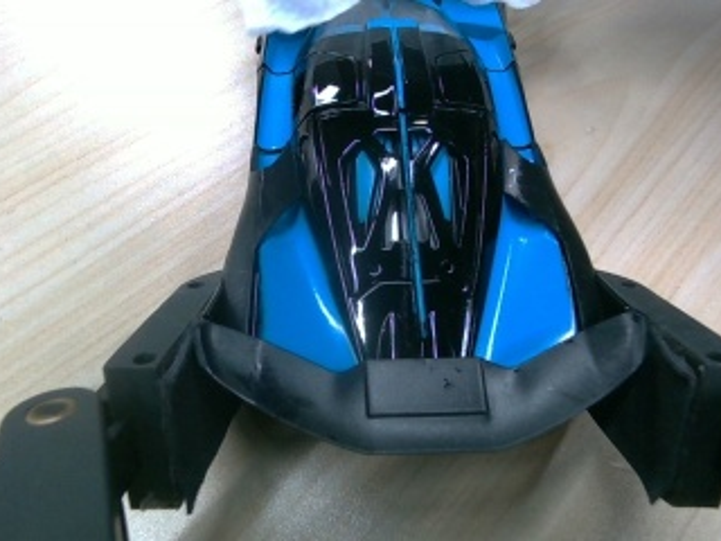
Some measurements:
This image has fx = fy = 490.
ok so the spot at pixel 127,181 and the blue toy car at 411,213, which one is further away from the camera in this shot -> spot at pixel 127,181
What distance separates the spot at pixel 670,253 from the camera (mm)? No need to be exact. Digits only. -> 121
From the camera, how far is the spot at pixel 61,336 (mm)? No need to be exact. Digits only. -> 109
For my depth test, please say which of the spot at pixel 192,242 and the spot at pixel 248,393 is the farther object. -> spot at pixel 192,242
Report the depth value at the spot at pixel 589,217. [mm] No need to be exact. Digits only. -> 126
